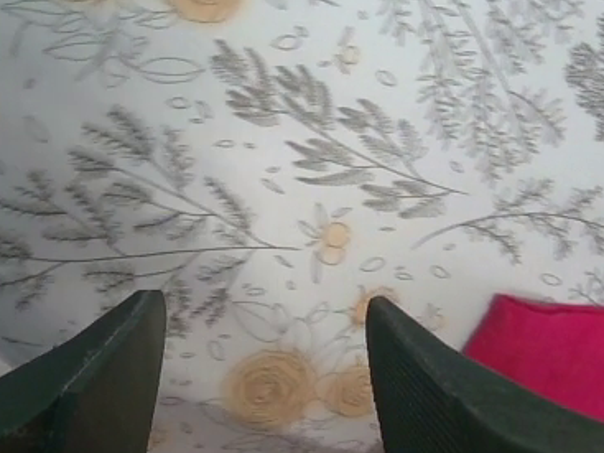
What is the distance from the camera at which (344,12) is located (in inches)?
8.75

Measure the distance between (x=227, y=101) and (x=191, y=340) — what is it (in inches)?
3.64

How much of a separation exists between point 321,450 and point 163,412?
2.95 inches

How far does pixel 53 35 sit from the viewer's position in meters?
0.198

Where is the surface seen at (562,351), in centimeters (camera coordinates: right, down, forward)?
(12.0, 5.8, 30.4)

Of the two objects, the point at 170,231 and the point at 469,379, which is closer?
the point at 469,379

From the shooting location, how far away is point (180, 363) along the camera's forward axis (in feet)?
0.820

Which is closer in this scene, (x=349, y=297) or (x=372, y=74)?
(x=372, y=74)

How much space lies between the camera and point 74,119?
208 mm

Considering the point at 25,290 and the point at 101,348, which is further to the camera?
the point at 25,290

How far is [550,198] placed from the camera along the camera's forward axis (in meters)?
0.274

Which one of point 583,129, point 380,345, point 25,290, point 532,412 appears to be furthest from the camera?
point 583,129

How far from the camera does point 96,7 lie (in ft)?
0.652

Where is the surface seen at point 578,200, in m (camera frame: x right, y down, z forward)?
(0.116, -0.011, 0.278)

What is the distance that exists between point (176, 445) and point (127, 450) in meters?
0.157

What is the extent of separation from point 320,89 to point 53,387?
16.4 cm

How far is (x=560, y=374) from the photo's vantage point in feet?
1.012

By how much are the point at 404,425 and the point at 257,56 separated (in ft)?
0.483

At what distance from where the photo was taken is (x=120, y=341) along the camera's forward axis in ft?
0.358

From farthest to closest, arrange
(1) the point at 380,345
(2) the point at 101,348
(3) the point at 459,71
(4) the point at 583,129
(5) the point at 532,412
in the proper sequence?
1. (4) the point at 583,129
2. (3) the point at 459,71
3. (1) the point at 380,345
4. (2) the point at 101,348
5. (5) the point at 532,412

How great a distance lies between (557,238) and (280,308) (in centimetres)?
12.4

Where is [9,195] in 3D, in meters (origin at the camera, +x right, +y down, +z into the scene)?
(-0.098, -0.010, 0.210)

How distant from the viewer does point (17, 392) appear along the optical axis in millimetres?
85
